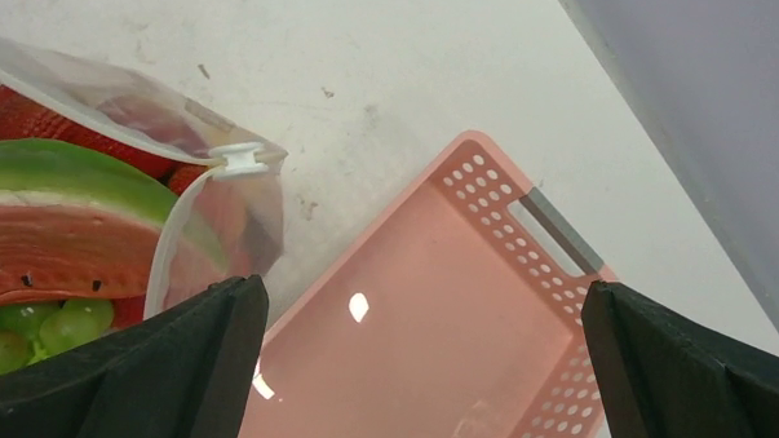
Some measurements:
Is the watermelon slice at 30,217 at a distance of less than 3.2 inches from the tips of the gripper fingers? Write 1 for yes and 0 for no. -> 0
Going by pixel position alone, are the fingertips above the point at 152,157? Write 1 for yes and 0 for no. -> 0
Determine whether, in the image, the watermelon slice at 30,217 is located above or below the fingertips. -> above
